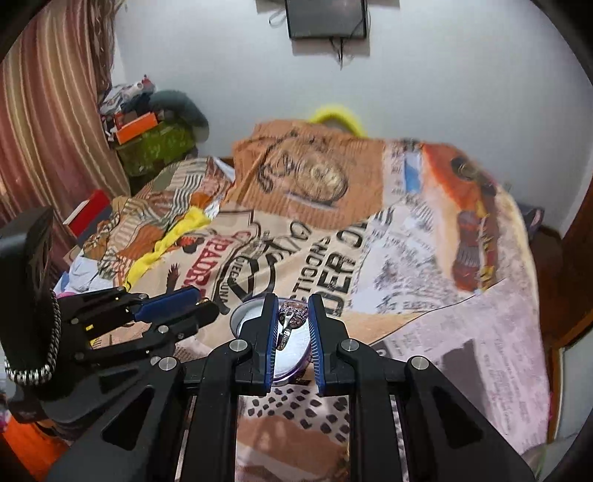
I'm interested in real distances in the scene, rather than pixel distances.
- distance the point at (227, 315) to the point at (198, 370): 22.9 cm
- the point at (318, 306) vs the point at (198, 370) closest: the point at (198, 370)
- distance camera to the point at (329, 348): 7.7 cm
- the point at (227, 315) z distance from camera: 28.4 cm
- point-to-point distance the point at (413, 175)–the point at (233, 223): 47.7 cm
